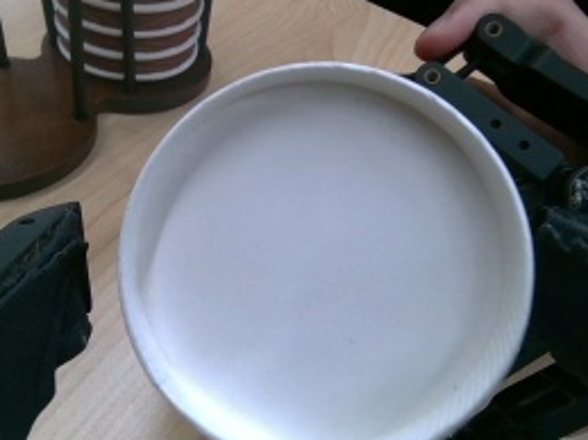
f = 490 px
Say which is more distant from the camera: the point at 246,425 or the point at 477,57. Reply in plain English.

The more distant is the point at 477,57.

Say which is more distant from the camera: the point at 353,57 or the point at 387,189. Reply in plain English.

The more distant is the point at 353,57.

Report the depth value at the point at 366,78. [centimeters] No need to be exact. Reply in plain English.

It's roughly 9 cm from the lens.

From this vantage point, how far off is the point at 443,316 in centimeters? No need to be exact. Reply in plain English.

It's roughly 9 cm from the lens.

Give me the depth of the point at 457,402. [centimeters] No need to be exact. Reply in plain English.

That's 8 cm.

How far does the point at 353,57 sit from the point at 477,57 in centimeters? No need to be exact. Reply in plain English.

They're about 25 cm apart.

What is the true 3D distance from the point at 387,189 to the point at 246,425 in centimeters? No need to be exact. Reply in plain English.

That's roughly 5 cm.

